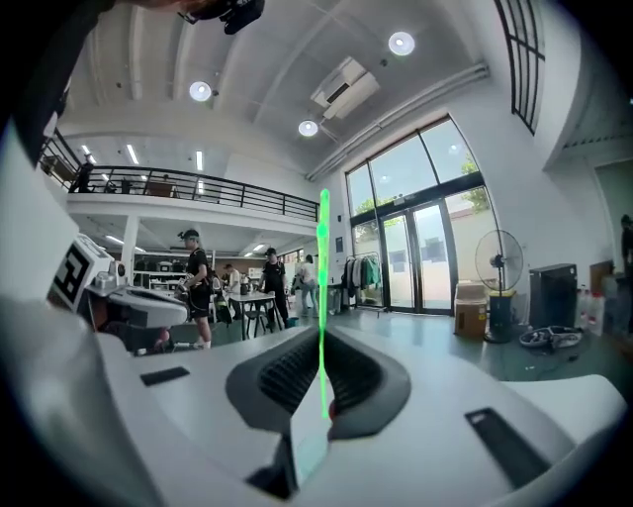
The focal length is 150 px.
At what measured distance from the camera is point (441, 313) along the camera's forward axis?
252.4 centimetres

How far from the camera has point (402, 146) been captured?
329.9 cm

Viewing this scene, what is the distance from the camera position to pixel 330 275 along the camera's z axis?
182.67 inches

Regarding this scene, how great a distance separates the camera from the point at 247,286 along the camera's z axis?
263.5cm

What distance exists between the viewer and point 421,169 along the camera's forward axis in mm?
2937

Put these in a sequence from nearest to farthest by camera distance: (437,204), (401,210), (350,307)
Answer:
(437,204), (401,210), (350,307)

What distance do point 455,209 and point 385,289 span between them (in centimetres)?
245.6

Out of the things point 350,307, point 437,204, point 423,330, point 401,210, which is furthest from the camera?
point 350,307

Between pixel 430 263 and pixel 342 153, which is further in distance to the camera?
pixel 342 153

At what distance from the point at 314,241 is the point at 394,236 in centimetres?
287.7

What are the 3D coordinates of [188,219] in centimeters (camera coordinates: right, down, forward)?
(-305.8, -74.3, 270.9)

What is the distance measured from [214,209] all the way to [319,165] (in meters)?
3.61

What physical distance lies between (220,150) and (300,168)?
2.89 metres

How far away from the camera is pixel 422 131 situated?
2780mm

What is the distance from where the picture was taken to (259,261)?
7.63 meters

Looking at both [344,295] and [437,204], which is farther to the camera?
[344,295]

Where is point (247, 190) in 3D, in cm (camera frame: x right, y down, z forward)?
(-216.3, -178.2, 391.5)

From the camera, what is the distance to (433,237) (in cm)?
278.9

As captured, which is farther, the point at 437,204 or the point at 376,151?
the point at 376,151

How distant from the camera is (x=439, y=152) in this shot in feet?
8.38

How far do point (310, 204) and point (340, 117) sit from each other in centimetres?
294.9

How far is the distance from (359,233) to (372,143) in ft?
8.87

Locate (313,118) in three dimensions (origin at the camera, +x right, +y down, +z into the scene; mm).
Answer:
(-286, -4233, 3807)
